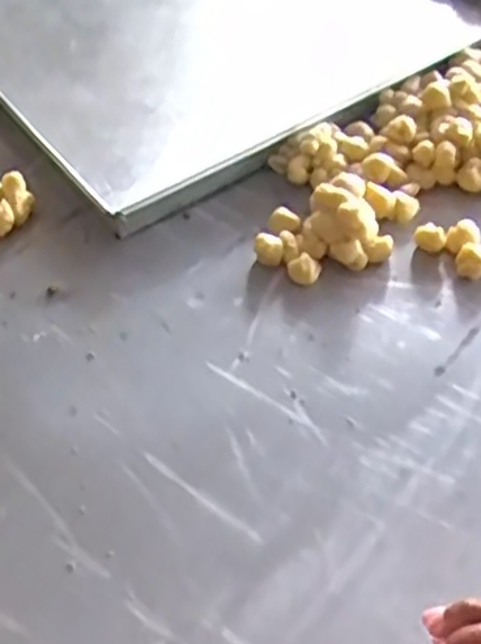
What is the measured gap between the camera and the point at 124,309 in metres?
0.568

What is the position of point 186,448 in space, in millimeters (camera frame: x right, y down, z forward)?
(-34, 78, 497)

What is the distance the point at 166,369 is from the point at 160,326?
0.121 ft

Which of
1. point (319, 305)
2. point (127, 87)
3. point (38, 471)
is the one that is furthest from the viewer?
point (127, 87)

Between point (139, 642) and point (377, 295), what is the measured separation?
0.280m

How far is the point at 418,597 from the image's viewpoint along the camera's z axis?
17.17 inches

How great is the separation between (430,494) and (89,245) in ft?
1.011

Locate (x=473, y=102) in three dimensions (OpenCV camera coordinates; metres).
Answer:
(0.196, -0.184, 0.671)

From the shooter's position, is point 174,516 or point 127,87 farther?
point 127,87

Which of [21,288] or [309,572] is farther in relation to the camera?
[21,288]

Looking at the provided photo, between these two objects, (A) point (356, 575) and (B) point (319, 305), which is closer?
(A) point (356, 575)

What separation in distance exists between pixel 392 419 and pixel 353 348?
0.193 ft

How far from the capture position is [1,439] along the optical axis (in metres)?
0.509

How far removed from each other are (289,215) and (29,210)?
203 mm

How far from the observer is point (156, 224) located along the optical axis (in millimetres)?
622

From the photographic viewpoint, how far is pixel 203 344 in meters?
0.549

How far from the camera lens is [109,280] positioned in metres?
0.586

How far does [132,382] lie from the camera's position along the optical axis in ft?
1.738

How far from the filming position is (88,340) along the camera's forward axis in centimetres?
55.1

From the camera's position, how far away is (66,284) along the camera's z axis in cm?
58.2

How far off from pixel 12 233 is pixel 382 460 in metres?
0.335

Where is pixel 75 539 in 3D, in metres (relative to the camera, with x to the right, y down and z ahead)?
(-0.095, 0.125, 0.463)

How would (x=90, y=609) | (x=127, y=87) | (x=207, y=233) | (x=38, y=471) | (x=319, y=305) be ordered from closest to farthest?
(x=90, y=609) < (x=38, y=471) < (x=319, y=305) < (x=207, y=233) < (x=127, y=87)
